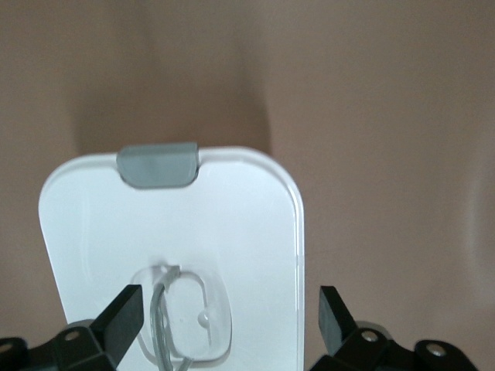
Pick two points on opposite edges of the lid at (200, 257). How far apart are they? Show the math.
Real span ≈ 23.3 cm
Opposite edges: (49, 257), (303, 257)
Span in the image = 303 − 49 = 254 px
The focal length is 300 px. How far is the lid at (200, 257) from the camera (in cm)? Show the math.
Depth = focal length × real span / span in the image = 300 × 23.3 / 254 = 27.5 cm
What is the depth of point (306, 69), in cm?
36.6
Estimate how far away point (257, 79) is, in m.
0.371
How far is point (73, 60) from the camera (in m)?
0.367
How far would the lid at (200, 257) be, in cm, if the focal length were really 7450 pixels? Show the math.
Depth = focal length × real span / span in the image = 7450 × 23.3 / 254 = 683.4 cm
